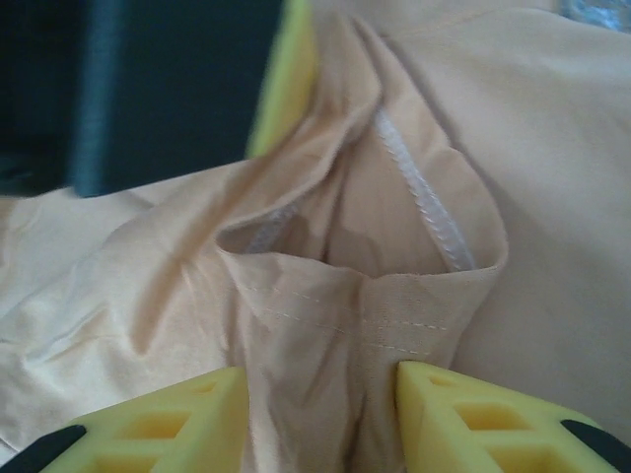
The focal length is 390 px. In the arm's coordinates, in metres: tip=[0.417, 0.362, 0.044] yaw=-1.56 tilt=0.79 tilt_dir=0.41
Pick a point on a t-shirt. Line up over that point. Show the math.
T-shirt: pixel (324, 326)
Going straight down, the gripper lands at: (332, 379)
Offset right in the image ≈ -0.001 m
Offset up in the image ≈ 0.013 m
Image right, in the arm's axes = (cos(yaw), sin(yaw)) = (cos(-1.56), sin(-1.56)) = (0.011, -1.000)
Image up, in the arm's axes = (-sin(yaw), cos(yaw)) = (1.000, 0.011)
Move = offset right × image right + offset up × image up = -0.001 × (0.011, -1.000) + 0.013 × (1.000, 0.011) = (0.013, 0.001) m
Target = tip + move = (0.417, 0.362) + (0.013, 0.001) = (0.430, 0.363) m
Distance to move = √(0.013² + 0.001²) = 0.013 m
Lined up to begin with (within 0.02 m)? 0.013 < 0.02, so yes
